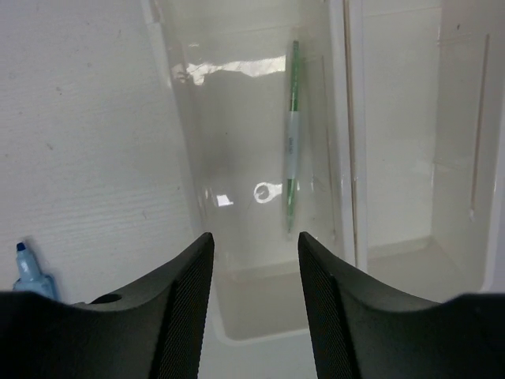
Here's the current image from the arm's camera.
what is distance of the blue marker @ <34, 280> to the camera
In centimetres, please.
23.5
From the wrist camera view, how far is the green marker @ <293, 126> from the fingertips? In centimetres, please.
9.6
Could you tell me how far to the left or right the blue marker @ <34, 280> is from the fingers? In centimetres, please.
left by 17.1
